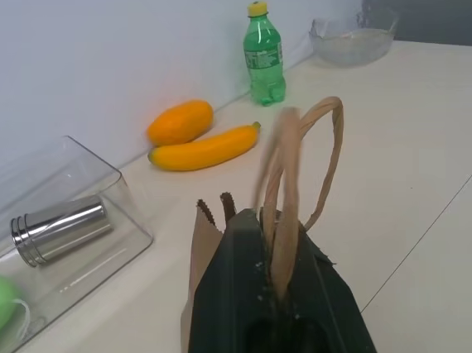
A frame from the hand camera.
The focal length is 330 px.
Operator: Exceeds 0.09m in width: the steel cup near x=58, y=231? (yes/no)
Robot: No.
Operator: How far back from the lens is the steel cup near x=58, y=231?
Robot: Approximately 14in.
